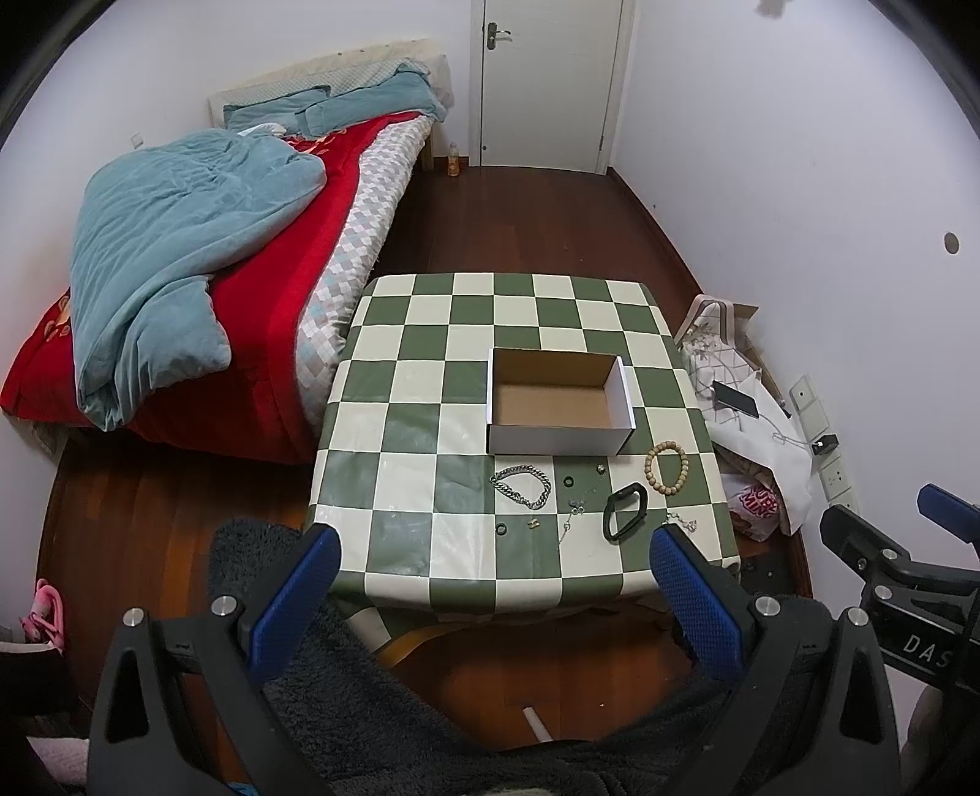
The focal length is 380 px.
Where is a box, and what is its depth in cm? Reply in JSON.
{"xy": [549, 401], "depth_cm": 53.3}
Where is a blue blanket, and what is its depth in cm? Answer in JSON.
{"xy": [209, 189], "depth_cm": 64.3}
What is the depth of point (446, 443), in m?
0.494
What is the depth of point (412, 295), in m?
0.654
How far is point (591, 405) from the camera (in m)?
0.533
